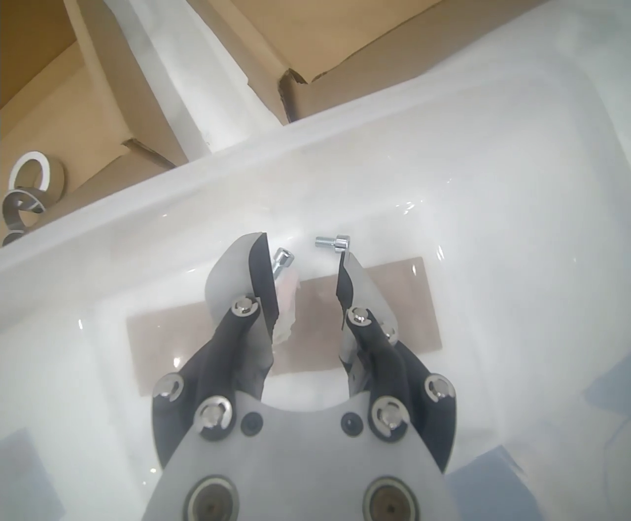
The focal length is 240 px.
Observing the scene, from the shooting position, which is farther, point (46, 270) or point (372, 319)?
point (46, 270)

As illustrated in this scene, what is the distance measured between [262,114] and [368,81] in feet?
0.26

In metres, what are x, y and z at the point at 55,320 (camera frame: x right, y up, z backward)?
(-0.208, -0.050, -0.182)

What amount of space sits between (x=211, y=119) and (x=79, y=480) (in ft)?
1.02

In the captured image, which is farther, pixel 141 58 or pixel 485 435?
pixel 141 58

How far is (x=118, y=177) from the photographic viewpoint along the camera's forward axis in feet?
0.39

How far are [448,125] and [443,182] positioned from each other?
0.137 feet

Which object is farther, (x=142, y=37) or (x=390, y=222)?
(x=142, y=37)

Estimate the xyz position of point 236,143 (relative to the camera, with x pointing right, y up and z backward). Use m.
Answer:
(-0.051, 0.086, -0.171)

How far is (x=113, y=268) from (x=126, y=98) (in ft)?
0.40

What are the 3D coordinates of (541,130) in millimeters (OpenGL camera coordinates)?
(165, 91, -152)

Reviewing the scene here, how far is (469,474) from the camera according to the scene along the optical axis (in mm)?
144

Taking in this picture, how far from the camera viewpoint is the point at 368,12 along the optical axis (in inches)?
6.50

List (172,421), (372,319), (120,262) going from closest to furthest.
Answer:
(172,421), (372,319), (120,262)

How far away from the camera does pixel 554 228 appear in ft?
0.48

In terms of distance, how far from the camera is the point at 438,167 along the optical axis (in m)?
0.16

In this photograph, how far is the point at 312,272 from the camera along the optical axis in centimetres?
16.1

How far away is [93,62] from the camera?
0.11 m

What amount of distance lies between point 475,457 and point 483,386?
0.160 ft

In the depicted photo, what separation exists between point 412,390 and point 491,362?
118mm

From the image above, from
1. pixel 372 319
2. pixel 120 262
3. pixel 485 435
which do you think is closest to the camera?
pixel 372 319

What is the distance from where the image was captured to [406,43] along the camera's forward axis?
11.3cm

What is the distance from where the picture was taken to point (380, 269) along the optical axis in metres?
0.16
